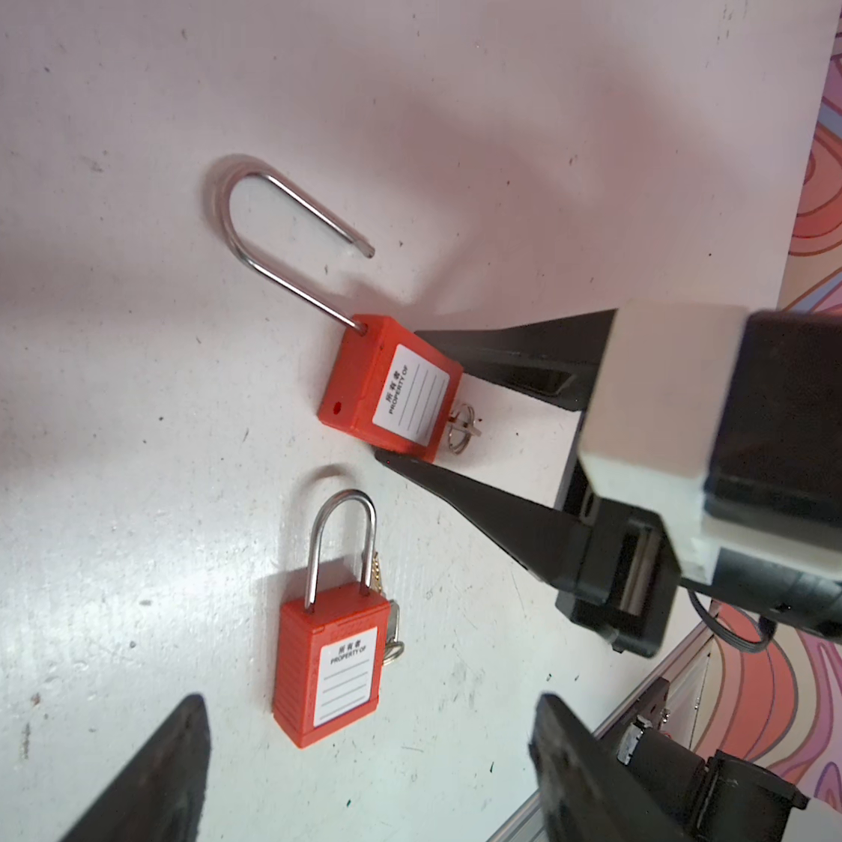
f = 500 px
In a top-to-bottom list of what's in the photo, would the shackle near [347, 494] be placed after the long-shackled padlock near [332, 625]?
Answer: No.
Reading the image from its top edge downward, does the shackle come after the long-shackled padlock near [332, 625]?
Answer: No.
